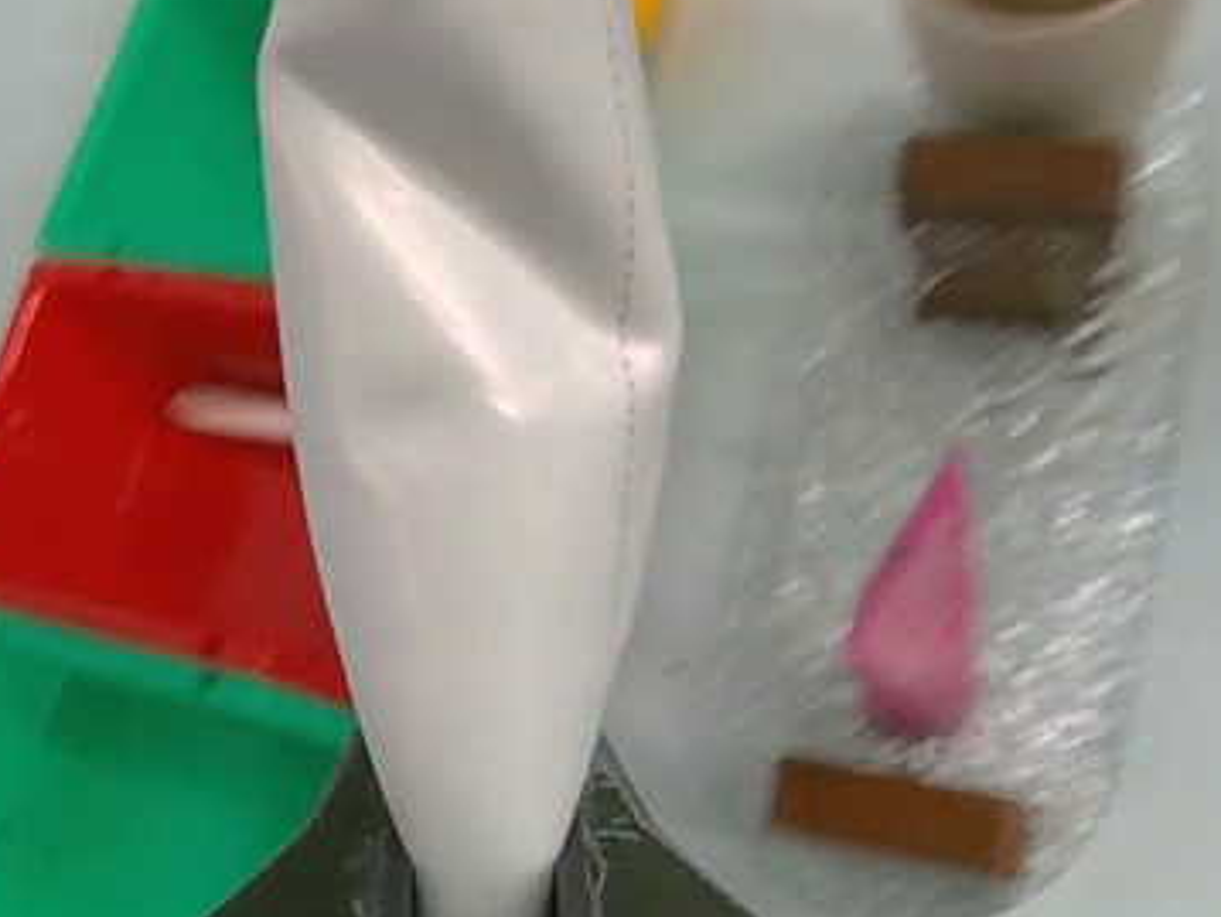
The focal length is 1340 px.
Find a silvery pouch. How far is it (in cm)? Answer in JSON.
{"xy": [479, 298], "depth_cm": 9.5}
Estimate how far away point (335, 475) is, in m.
0.10
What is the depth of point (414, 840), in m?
0.10
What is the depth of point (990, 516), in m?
0.40
